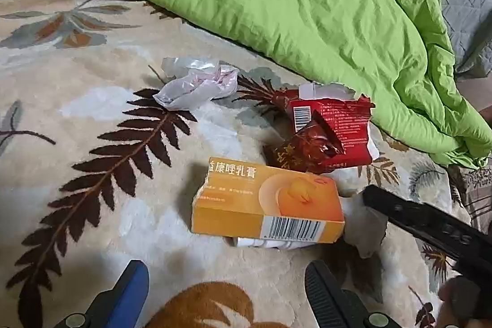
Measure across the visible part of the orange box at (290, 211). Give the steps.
Real size ≈ 10.3 cm
Opposite edges: (196, 194), (345, 222)
Apparent size = sqrt((345 - 196)^2 + (222 - 194)^2) = 152 px
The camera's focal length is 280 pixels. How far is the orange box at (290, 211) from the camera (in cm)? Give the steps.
Distance from the camera = focal length * real size / apparent size = 280 * 10.3 / 152 = 19.0 cm
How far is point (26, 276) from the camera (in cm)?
11.9
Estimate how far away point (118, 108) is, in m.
0.205
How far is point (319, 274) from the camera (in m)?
0.104
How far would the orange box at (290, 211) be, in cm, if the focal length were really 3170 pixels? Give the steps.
Distance from the camera = focal length * real size / apparent size = 3170 * 10.3 / 152 = 214.8 cm
